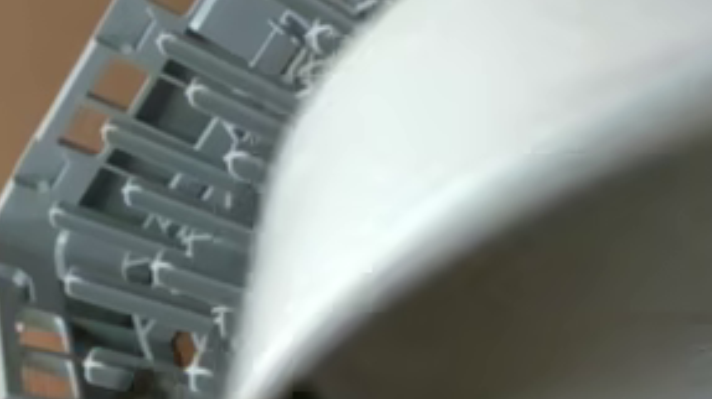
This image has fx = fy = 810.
Q: I'd like to know the distance between pixel (497,368) and pixel (172,110).
(A) 479 millimetres
(B) 310 millimetres
(C) 201 millimetres
A: B
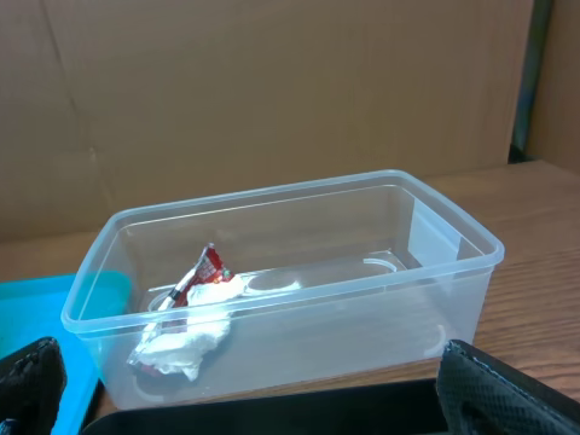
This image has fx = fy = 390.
Q: I'd like to know the distance between pixel (208,265) and the wrapper seen at (190,323).
(A) 78 millimetres
(B) 129 millimetres
A: B
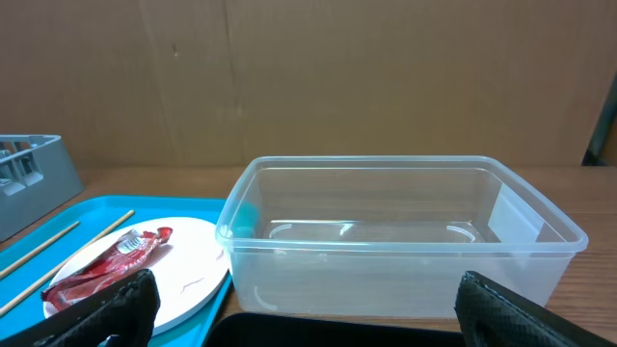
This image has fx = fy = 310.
Q: I'd like to know the distance between pixel (178,249) and the plate seen at (194,270).
(A) 6 millimetres
(B) 24 millimetres
(C) 12 millimetres
(D) 47 millimetres
A: D
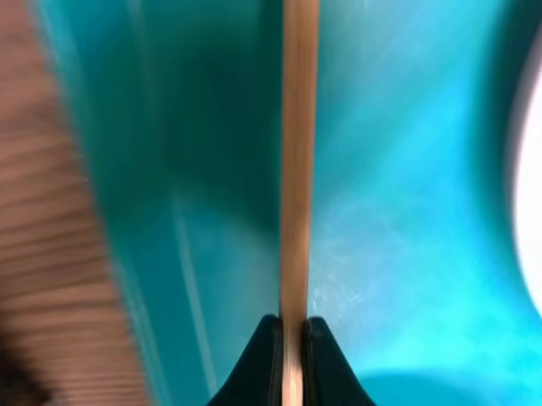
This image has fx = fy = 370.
Q: I'd like to know the distance between pixel (466,221) and the teal plastic serving tray seen at (405,226).
(A) 171 millimetres
(B) 82 millimetres
(C) 40 millimetres
(D) 19 millimetres
A: D
